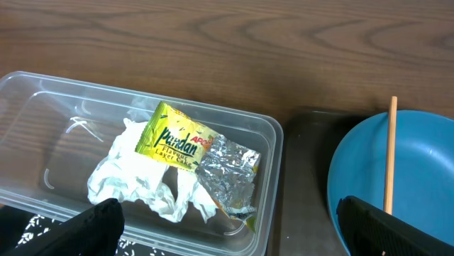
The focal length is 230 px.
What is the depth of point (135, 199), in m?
0.277
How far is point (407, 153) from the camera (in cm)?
28.8
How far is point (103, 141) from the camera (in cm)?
33.0
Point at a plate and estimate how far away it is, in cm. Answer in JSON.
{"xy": [423, 201], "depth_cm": 26.9}
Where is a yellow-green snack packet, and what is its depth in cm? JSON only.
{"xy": [175, 141], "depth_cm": 24.1}
